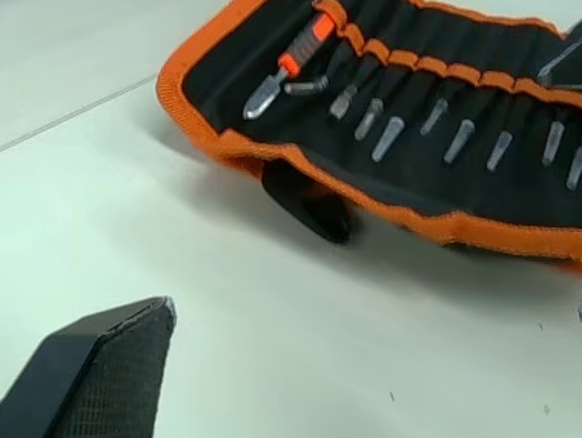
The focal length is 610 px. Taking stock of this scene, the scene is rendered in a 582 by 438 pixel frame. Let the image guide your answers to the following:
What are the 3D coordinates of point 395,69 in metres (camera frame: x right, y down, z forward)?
(0.048, -0.068, 0.279)

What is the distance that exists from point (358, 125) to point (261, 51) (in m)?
0.051

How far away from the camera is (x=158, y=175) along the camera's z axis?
243 mm

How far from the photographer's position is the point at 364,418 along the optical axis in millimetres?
166

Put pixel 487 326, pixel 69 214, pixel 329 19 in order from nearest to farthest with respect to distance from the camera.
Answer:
pixel 487 326 → pixel 69 214 → pixel 329 19

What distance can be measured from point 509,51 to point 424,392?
0.618 ft

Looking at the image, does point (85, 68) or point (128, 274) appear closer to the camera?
point (128, 274)

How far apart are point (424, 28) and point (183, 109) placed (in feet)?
0.461

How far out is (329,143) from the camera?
9.71 inches

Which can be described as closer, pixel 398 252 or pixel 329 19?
pixel 398 252

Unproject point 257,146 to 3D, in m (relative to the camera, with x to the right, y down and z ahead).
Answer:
(-0.012, -0.026, 0.225)

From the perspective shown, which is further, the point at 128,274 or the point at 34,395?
the point at 128,274

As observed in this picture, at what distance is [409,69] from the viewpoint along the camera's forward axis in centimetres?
28.0

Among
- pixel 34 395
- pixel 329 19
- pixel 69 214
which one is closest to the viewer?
pixel 34 395

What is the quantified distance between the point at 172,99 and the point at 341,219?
0.266 feet

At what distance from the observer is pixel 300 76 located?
26.5 centimetres

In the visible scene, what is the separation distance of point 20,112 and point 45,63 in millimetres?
43

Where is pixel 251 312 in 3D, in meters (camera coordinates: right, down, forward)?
(-0.013, 0.030, 0.195)

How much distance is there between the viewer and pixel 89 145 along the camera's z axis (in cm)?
25.8

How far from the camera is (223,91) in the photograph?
24.7 centimetres

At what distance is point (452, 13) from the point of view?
0.318 meters

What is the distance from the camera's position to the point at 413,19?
312 millimetres
